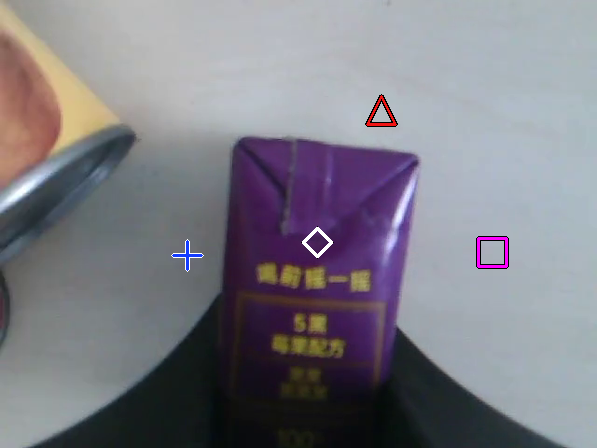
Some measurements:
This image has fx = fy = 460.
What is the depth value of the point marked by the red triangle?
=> approximately 12.4 centimeters
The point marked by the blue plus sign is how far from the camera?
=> approximately 14.2 centimeters
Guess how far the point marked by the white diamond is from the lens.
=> approximately 7.0 centimeters
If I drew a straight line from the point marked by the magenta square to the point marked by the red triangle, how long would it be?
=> approximately 4.8 centimeters
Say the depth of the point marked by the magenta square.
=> approximately 12.3 centimeters
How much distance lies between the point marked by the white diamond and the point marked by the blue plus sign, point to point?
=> approximately 8.2 centimeters
